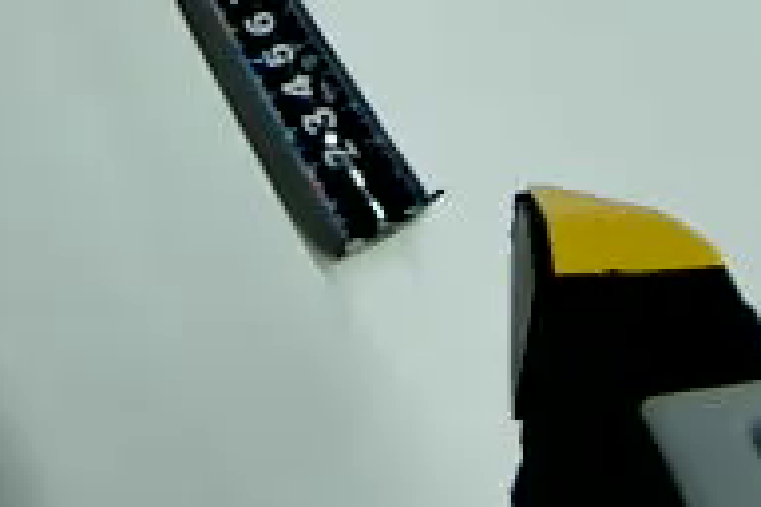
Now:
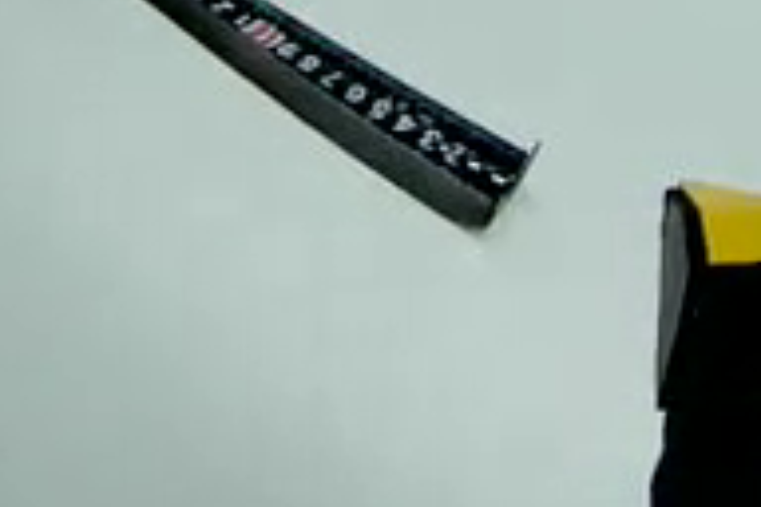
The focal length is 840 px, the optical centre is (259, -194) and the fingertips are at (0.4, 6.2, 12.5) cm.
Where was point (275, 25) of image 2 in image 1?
out of view
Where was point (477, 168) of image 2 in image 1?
[358, 185]
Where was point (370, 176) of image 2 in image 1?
[239, 136]
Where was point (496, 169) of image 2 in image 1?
[381, 198]
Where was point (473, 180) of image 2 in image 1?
[343, 201]
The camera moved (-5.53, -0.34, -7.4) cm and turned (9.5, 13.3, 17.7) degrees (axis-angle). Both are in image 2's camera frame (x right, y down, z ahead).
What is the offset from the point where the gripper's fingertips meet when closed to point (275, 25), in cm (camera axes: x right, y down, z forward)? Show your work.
Match in image 1: out of view, so can't triangulate
Estimated depth: about 29.0 cm
Right of the camera: about 0.6 cm
Down from the camera: about 7.8 cm
From the fingertips = (right, down, depth) - fingertips = (0.6, 7.8, 29.0) - (0.4, 6.2, 12.5) = (0.2, 1.6, 16.5) cm
Is that point where the fingertips would close? no
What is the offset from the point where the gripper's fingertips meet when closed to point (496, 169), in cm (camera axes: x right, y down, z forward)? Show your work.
Match in image 1: (381, 198)
Lens distortion: too large to triangulate
Estimated depth: about 23.6 cm
Right of the camera: about 7.4 cm
Down from the camera: about 11.3 cm
From the fingertips = (right, down, depth) - fingertips = (7.4, 11.3, 23.6) - (0.4, 6.2, 12.5) = (7.0, 5.1, 11.1) cm
Is that point where the fingertips would close? no
